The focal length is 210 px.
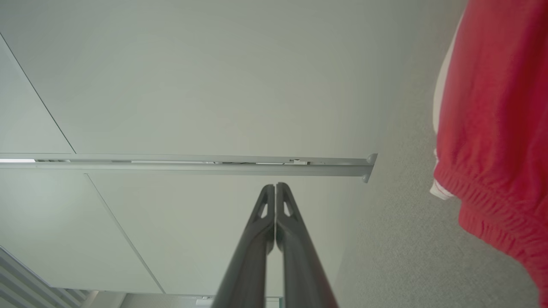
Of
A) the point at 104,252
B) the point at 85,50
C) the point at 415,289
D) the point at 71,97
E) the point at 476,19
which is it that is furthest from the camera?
the point at 104,252

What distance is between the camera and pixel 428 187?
0.750 ft

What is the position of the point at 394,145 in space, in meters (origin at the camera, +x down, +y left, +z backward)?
(-0.038, -0.182, -0.310)

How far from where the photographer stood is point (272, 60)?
21.14 inches

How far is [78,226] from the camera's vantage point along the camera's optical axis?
0.996 meters

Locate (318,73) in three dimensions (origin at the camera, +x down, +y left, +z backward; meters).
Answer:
(-0.255, -0.121, -0.549)

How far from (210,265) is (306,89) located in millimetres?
1001

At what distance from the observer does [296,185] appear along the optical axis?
30.38 inches

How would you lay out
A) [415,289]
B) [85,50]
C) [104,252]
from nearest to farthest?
[415,289]
[85,50]
[104,252]

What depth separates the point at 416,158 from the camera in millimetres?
255

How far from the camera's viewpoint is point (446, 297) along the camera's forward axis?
195mm

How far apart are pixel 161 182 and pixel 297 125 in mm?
554

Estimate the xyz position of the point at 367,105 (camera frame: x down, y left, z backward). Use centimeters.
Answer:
(-18.5, -26.9, -59.1)

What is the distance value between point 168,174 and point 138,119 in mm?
214

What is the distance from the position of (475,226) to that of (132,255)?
54.92 inches

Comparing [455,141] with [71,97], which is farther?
[71,97]

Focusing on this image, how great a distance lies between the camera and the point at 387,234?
0.315 metres

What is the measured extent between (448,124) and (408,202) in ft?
0.591

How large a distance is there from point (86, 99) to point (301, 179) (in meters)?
0.726

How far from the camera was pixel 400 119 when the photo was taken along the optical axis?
29.8cm

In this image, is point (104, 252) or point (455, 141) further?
point (104, 252)

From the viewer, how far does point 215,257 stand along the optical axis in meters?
1.073
